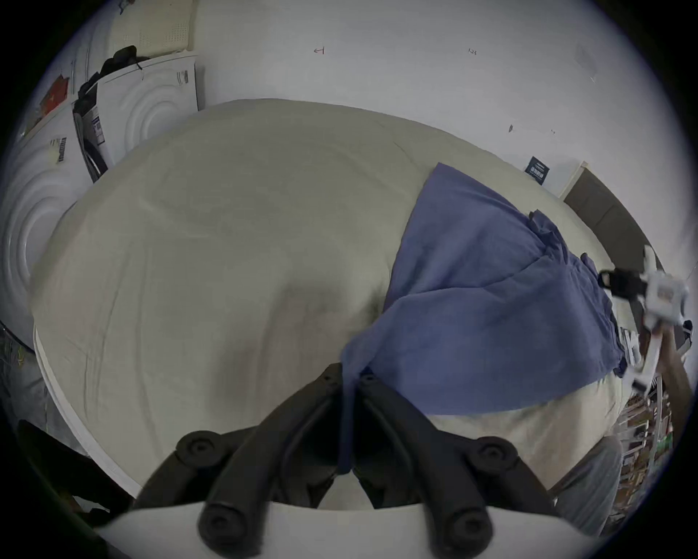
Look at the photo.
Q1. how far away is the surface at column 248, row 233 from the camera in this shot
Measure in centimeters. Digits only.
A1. 17.9

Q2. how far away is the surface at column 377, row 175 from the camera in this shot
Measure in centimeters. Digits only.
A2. 27.2

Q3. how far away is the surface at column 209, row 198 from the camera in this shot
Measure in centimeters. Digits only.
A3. 20.0

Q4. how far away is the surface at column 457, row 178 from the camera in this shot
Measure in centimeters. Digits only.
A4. 30.2

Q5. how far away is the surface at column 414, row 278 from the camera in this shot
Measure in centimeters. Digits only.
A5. 18.0

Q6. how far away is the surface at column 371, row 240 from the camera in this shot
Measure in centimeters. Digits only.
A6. 19.6

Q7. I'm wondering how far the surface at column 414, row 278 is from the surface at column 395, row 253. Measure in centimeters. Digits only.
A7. 3.1

